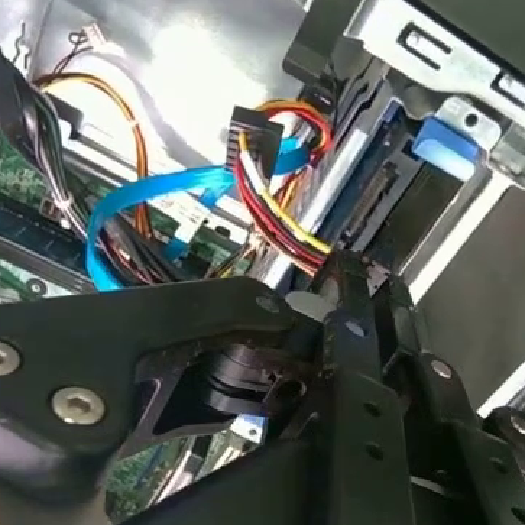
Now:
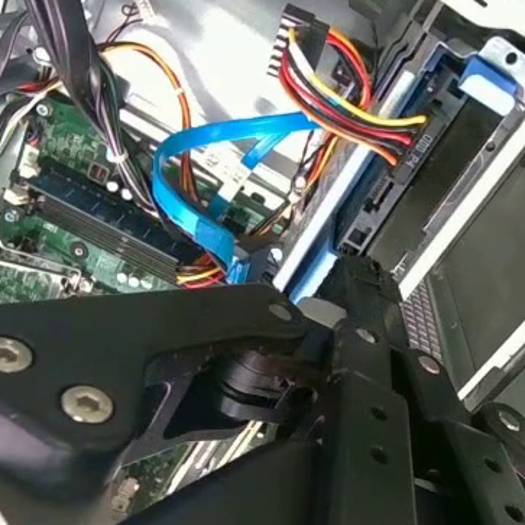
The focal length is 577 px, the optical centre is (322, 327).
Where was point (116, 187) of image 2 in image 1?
[69, 225]
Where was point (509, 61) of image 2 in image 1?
[469, 123]
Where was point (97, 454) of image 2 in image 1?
on the gripper
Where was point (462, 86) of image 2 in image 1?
[416, 149]
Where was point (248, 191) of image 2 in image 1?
[212, 224]
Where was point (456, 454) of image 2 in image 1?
on the gripper
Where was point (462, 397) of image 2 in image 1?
hidden
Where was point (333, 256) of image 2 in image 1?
hidden
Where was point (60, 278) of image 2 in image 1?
hidden
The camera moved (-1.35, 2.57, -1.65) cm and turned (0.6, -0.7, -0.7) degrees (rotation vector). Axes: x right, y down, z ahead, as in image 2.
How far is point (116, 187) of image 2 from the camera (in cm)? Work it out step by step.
In image 1: (69, 225)
Lens distortion: small
Without the rotation = (69, 225) rotated by (-0.6, 0.7, 0.7) degrees = (79, 229)
Shift in y = 229 - 187 = 42 px
Pixels from centre = 229 - 327 = -98 px
Depth = (focal length * move down - pixels from centre * move ahead) / shift = (577 * 2.57 - (-98) * (-1.65)) / 42 = (1482.89 - 161.7) / 42 = 1321.19 / 42 = 31.5 cm
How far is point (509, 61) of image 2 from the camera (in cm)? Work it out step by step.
In image 1: (469, 123)
Lens distortion: small
Without the rotation = (469, 123) rotated by (-0.6, 0.7, 0.7) degrees = (478, 131)
Shift in y = 131 - 61 = 70 px
Pixels from centre = 131 - 327 = -196 px
Depth = (focal length * move down - pixels from centre * move ahead) / shift = (577 * 2.57 - (-196) * (-1.65)) / 70 = (1482.89 - 323.4) / 70 = 1159.49 / 70 = 16.6 cm
